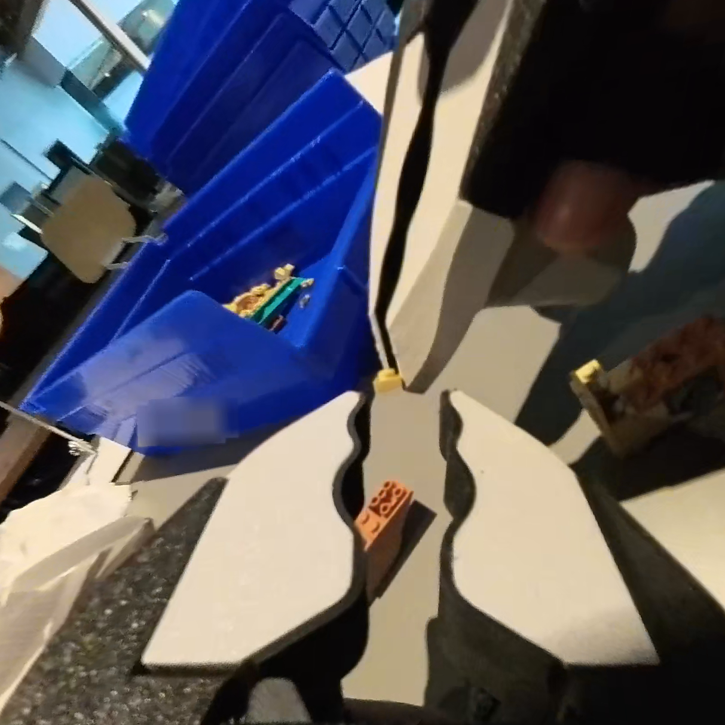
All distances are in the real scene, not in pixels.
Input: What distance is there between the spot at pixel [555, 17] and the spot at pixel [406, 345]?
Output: about 71 mm
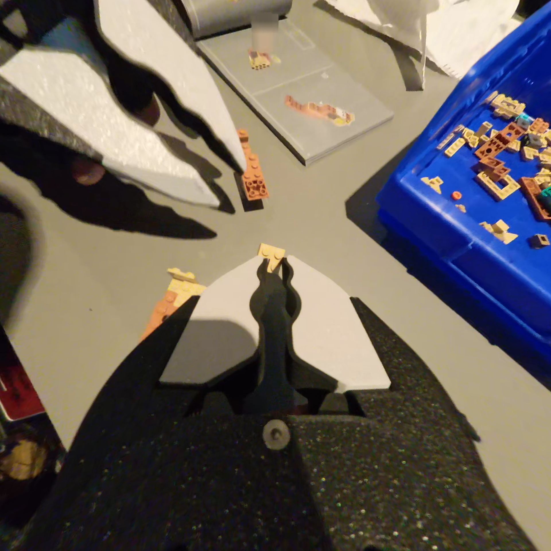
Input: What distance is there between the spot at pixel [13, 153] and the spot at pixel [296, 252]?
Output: about 230 mm
